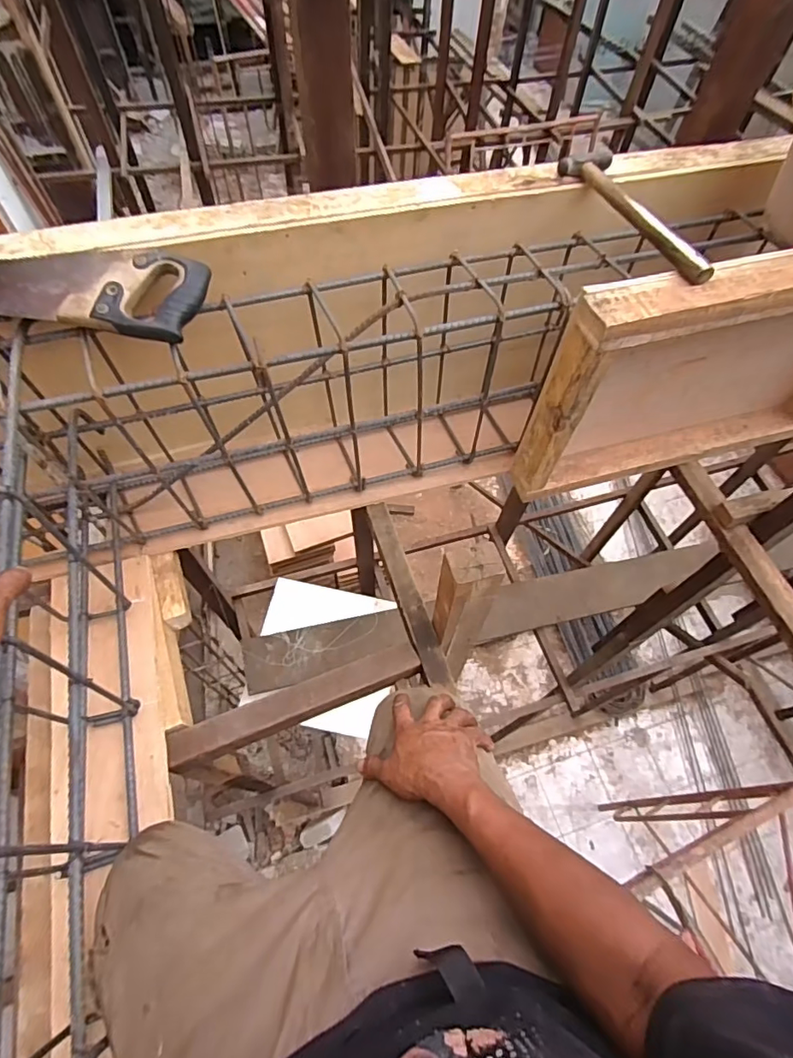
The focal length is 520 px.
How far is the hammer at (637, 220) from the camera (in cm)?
70.2
